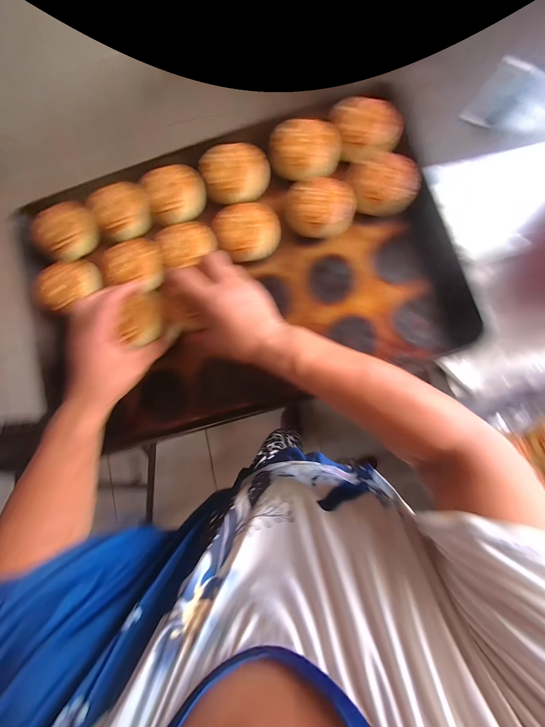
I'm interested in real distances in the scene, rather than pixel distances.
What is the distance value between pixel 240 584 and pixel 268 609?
0.04m

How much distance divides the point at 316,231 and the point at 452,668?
408 millimetres

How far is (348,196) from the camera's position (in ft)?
1.05

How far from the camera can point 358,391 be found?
0.22 metres

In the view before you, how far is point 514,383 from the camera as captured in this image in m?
0.55

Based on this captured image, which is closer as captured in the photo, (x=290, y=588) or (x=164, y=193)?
(x=290, y=588)

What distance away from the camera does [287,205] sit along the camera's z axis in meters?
0.33

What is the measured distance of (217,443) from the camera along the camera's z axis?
1365 mm

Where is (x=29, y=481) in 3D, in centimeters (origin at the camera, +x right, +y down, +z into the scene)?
(-26.0, 12.6, 25.2)

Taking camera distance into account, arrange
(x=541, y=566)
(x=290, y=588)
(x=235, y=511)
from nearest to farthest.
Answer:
(x=541, y=566)
(x=290, y=588)
(x=235, y=511)

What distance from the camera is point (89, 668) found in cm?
17.2

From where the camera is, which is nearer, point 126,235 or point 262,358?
point 262,358

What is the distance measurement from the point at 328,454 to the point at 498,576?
1.16m

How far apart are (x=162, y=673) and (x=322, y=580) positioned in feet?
0.40

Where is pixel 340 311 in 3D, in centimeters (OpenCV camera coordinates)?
(9.8, -7.4, 33.9)

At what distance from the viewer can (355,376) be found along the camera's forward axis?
220 millimetres

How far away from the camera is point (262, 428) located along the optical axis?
54.40 inches

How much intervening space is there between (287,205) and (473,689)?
0.45 metres

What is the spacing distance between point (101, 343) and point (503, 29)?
139.8 centimetres

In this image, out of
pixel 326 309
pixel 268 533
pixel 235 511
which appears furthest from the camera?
pixel 326 309

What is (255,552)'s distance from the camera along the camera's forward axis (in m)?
0.23

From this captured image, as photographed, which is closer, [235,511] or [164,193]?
[235,511]

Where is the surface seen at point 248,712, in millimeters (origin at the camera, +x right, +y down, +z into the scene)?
(-13, 191, 129)
